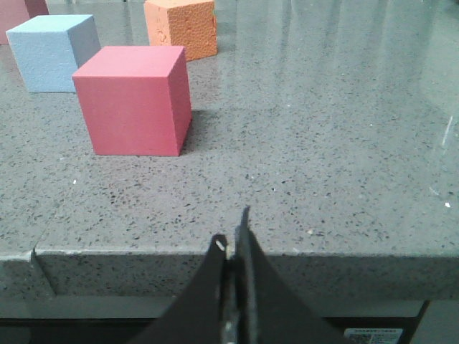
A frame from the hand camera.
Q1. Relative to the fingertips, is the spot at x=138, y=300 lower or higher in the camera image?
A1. lower

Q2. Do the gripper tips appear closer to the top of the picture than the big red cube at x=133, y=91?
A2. no

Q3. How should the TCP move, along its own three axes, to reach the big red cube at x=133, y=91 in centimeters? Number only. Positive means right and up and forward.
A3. [-6.4, 3.5, 12.9]

